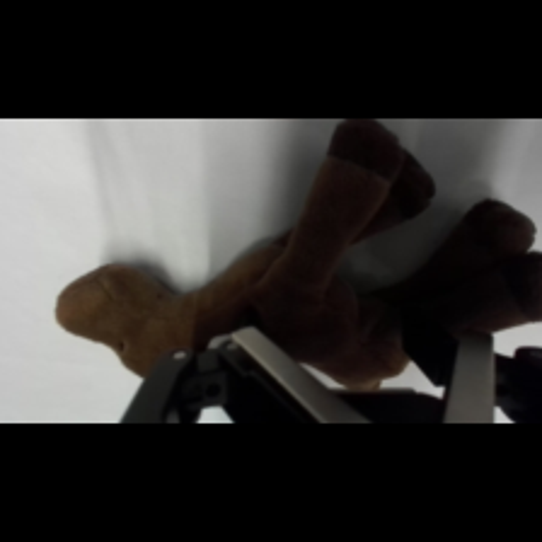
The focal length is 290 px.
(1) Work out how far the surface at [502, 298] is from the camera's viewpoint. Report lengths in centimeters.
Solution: 13 centimeters, roughly.
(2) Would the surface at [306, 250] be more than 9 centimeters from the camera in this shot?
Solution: Yep.
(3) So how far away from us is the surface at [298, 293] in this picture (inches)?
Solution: That's 5 inches.
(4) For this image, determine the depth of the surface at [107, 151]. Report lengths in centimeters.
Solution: 16 centimeters.
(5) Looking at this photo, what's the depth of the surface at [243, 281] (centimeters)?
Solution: I'd estimate 14 centimeters.
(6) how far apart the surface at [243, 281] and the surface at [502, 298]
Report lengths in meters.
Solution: It comes to 0.11 meters.
